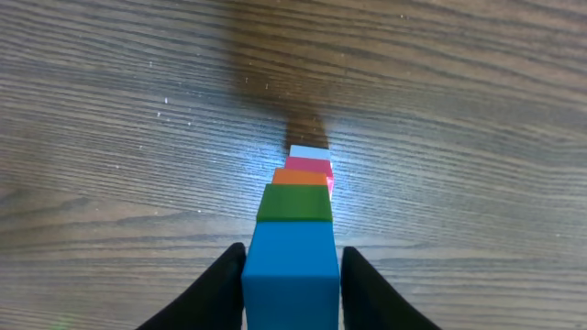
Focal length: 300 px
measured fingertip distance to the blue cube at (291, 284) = 16 millimeters
